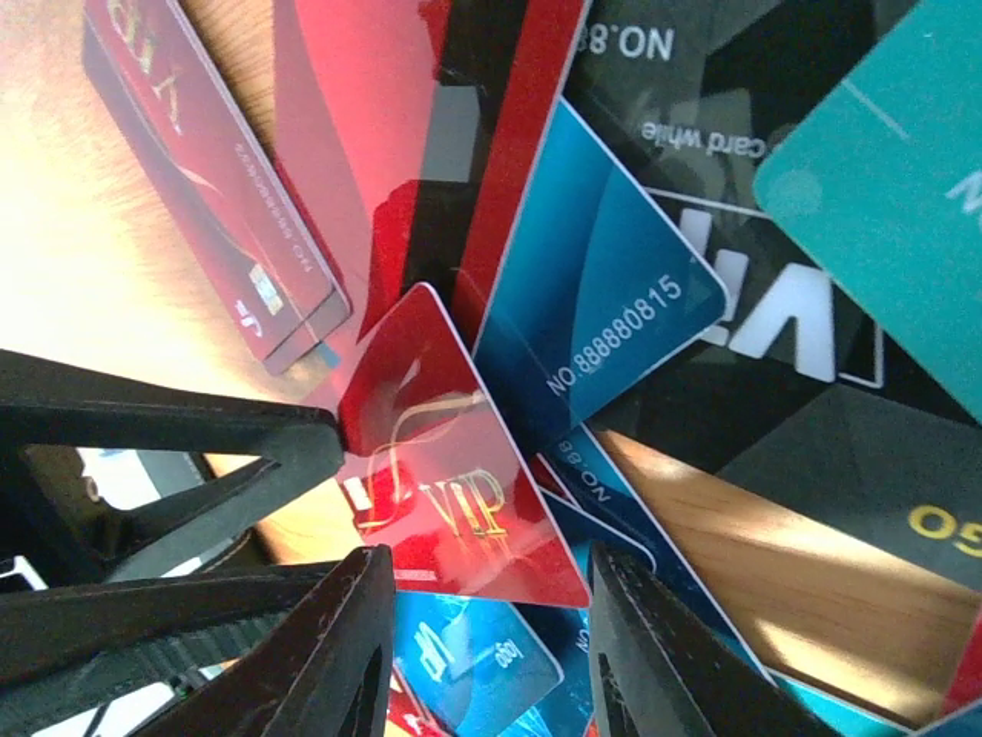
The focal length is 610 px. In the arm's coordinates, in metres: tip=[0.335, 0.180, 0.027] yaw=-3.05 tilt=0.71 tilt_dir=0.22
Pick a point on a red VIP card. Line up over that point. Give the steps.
Red VIP card: at (434, 479)
Spot straight below the gripper: (525, 545)
Error right in the picture: about -0.022 m
Error up in the picture: about 0.000 m
Picture right, in the arm's axes = (cos(yaw), sin(yaw)) = (cos(-3.05), sin(-3.05)) = (-0.996, -0.091)
Picture up, in the arm's axes = (-sin(yaw), cos(yaw)) = (0.091, -0.996)
Move = error right * picture right + error up * picture up = -0.022 * (-0.996, -0.091) + 0.000 * (0.091, -0.996) = (0.022, 0.002) m
New position = tip + move = (0.335, 0.180) + (0.022, 0.002) = (0.357, 0.182) m
Length of the move = sqrt(0.022^2 + 0.002^2) = 0.022 m
Lined up before moving (within 0.02 m)? 0.022 >= 0.02, so no
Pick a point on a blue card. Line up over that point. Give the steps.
Blue card: at (605, 292)
Spot straight below the gripper: (525, 545)
Error right in the picture: about 0.009 m
Error up in the picture: about 0.048 m
Picture right, in the arm's axes = (cos(yaw), sin(yaw)) = (cos(-3.05), sin(-3.05)) = (-0.996, -0.091)
Picture up, in the arm's axes = (-sin(yaw), cos(yaw)) = (0.091, -0.996)
Move = error right * picture right + error up * picture up = 0.009 * (-0.996, -0.091) + 0.048 * (0.091, -0.996) = (-0.005, -0.049) m
New position = tip + move = (0.335, 0.180) + (-0.005, -0.049) = (0.330, 0.131) m
Length of the move = sqrt((-0.005)^2 + (-0.049)^2) = 0.049 m
Lined up before moving (within 0.02 m)? 0.049 >= 0.02, so no
